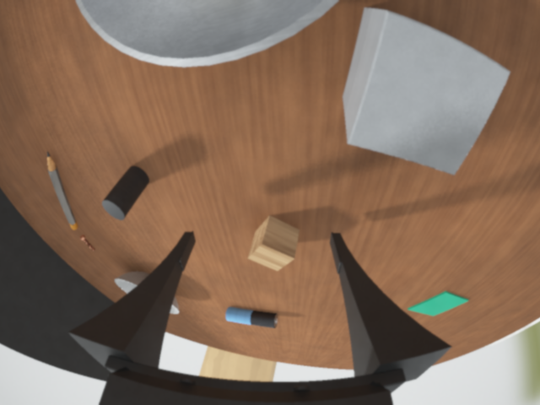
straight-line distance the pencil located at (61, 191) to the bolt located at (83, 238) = 0.113 metres
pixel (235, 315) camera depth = 0.307 metres
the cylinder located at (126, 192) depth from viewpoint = 0.137 metres
